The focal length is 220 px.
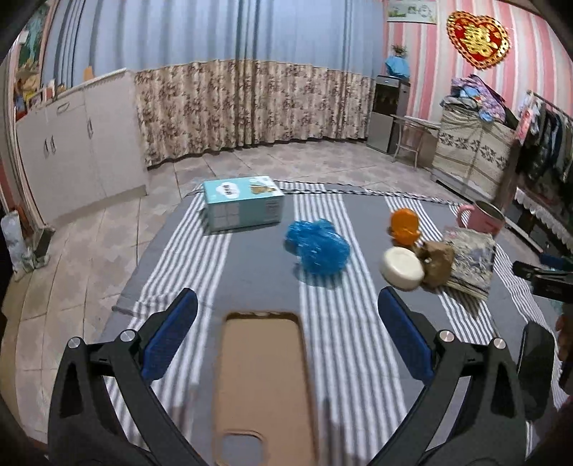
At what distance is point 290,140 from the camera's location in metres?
2.553

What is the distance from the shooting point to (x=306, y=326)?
0.192 m

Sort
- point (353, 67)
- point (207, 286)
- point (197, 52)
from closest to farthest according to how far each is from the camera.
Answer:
point (207, 286)
point (197, 52)
point (353, 67)

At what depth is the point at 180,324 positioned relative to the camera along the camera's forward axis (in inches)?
3.25

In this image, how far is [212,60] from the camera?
1.502 m

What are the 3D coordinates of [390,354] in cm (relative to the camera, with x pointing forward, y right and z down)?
(16.3, 9.6, 11.7)

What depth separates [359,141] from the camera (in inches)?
112.87

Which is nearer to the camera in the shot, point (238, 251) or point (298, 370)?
point (298, 370)

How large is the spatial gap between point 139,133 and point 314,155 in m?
1.662

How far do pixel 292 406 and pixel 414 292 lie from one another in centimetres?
18.6

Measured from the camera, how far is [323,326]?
7.54 inches

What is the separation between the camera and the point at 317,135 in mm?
2564

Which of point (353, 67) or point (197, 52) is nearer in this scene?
point (197, 52)

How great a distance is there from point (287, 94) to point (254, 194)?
2271 mm

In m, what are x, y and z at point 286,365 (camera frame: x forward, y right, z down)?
(0.158, 0.000, 0.113)

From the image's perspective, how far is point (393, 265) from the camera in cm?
23.8

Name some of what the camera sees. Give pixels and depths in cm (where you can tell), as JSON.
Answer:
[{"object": "printed snack packet", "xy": [470, 262], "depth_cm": 21.9}, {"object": "pink mug", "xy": [482, 218]}, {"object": "teal box", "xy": [244, 203], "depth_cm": 29.0}, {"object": "brown paper wad", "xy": [438, 261], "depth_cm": 21.9}, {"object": "brown phone case", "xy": [263, 387], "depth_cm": 14.0}, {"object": "white round lid", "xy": [402, 268], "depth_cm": 23.6}]

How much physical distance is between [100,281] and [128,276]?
6.76 inches
